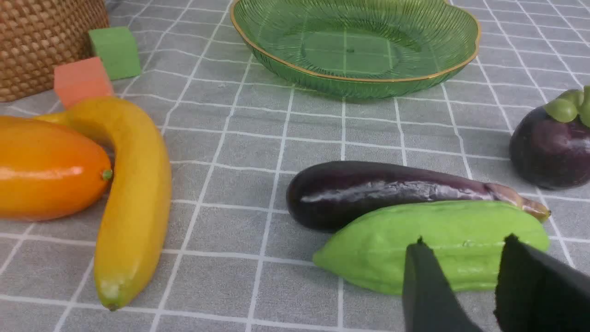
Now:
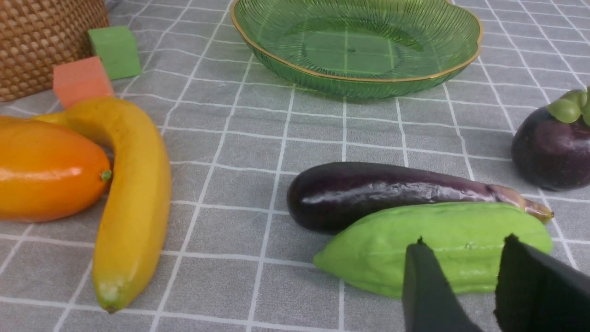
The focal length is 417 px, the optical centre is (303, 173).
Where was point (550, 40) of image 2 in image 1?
[547, 41]
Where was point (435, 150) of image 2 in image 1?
[433, 149]
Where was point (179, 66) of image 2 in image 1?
[178, 66]
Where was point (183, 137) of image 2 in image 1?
[183, 137]
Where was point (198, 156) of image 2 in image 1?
[198, 156]
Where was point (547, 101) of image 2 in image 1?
[545, 101]
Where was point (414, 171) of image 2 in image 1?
[413, 170]
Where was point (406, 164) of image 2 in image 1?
[405, 163]
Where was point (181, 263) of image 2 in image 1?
[181, 261]
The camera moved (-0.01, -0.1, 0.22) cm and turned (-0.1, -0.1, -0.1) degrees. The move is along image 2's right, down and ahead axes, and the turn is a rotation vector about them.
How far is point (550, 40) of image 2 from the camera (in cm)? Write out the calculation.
Same point in image 1: (547, 41)
Lens distortion: small
With the camera's turn undone = (547, 41) rotated by (0.1, 0.1, 0.1) degrees = (548, 40)
Disparity in x = 548 - 550 = -2 px, too small to triangulate
Depth by eye: about 49.4 cm
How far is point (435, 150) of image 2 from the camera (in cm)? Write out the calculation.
Same point in image 1: (433, 149)
Lens distortion: small
With the camera's turn undone = (433, 149) rotated by (0.1, 0.1, 0.1) degrees = (434, 148)
Disparity in y = 148 - 150 = -2 px, too small to triangulate
Depth by eye: about 33.7 cm
